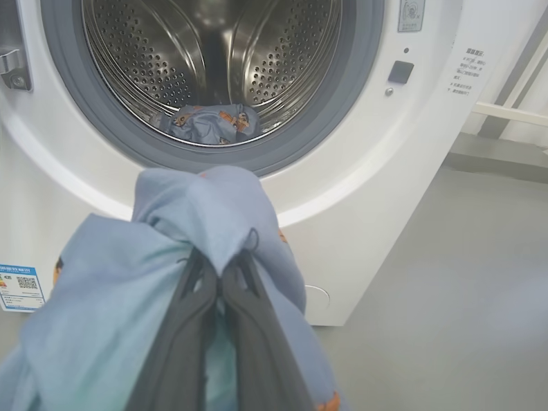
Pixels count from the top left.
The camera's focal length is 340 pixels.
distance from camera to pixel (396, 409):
56.4cm
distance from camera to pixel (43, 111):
32.5cm
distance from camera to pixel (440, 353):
66.9cm
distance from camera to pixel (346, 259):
52.3cm
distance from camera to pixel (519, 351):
71.9cm
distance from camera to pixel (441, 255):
91.0cm
